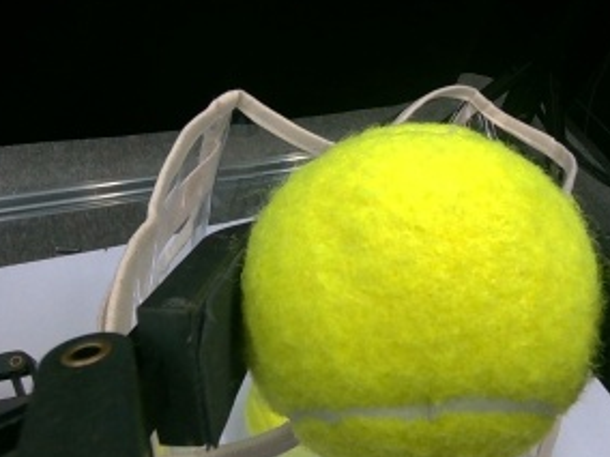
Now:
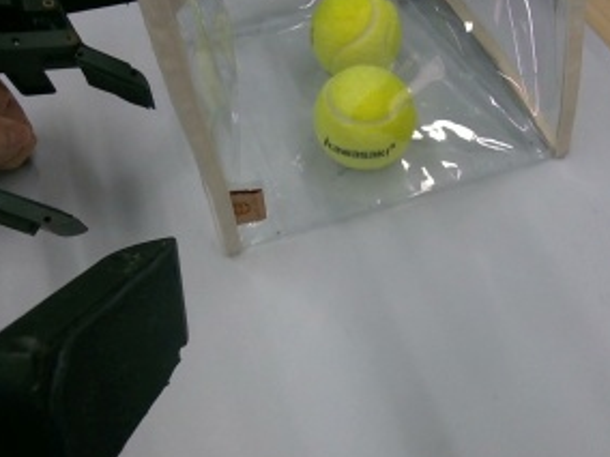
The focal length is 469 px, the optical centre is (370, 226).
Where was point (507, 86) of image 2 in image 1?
hidden
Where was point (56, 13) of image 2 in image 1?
[23, 372]
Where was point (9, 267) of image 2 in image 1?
out of view
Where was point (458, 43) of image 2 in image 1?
hidden
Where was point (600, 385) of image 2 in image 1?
out of view
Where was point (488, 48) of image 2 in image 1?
hidden
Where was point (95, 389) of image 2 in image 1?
on the gripper
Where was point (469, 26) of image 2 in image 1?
hidden
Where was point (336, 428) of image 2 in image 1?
out of view
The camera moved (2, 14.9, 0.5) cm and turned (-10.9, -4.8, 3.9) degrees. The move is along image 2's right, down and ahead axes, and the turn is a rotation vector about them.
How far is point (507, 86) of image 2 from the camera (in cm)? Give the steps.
Same point in image 1: hidden, so can't triangulate
Estimated depth: about 37.5 cm
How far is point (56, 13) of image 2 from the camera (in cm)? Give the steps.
Same point in image 1: (23, 372)
Lens distortion: small
Without the rotation = (23, 372) rotated by (10.9, 4.8, -3.9) degrees = (100, 293)
Disparity in y = 293 - 13 = 280 px
Pixels from centre = 293 - 226 = 67 px
Depth = (focal length * move down - pixels from centre * move ahead) / disparity = (469 * 14.9 - 67 * 0.5) / 280 = (6988.1 - 33.5) / 280 = 6954.6 / 280 = 24.8 cm
